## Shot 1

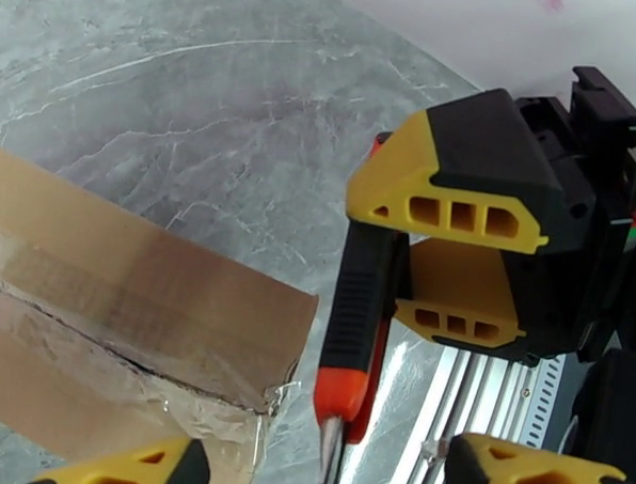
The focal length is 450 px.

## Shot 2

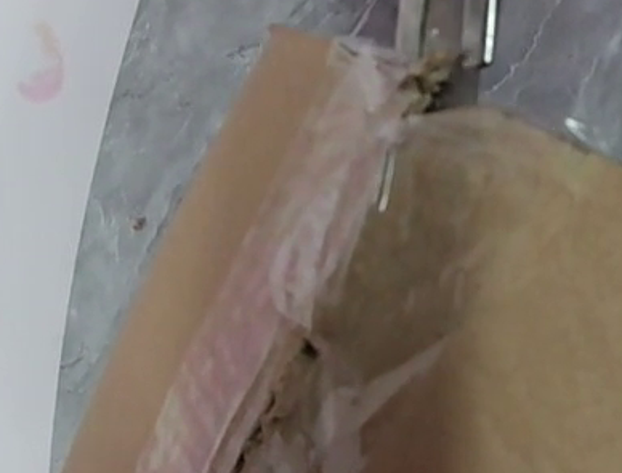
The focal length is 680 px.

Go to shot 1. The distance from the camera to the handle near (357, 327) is twelve centimetres.
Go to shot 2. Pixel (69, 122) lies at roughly fifty-three centimetres from the camera.
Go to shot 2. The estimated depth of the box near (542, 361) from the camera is nine centimetres.
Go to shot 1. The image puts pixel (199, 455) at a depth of nine centimetres.
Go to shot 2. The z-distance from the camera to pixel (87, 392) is forty-seven centimetres.
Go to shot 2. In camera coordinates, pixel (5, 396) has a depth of forty-seven centimetres.
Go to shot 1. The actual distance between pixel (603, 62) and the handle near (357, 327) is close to sixty-three centimetres.
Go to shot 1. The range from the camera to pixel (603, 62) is fifty-one centimetres.
